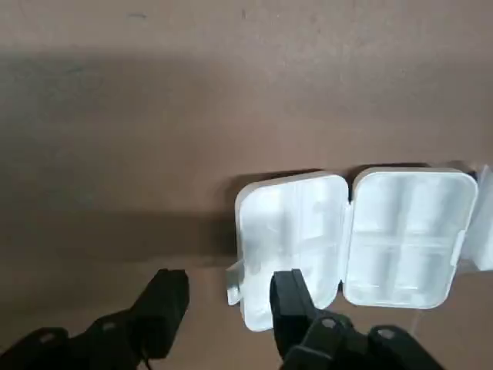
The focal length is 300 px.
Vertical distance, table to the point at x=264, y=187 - 19 millimetres.
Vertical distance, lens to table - 181 millimetres.
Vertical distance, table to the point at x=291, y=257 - 16 millimetres.
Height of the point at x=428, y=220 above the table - 18 millimetres.
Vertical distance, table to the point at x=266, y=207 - 19 millimetres.
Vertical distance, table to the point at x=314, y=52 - 0 millimetres.
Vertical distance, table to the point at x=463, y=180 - 22 millimetres.
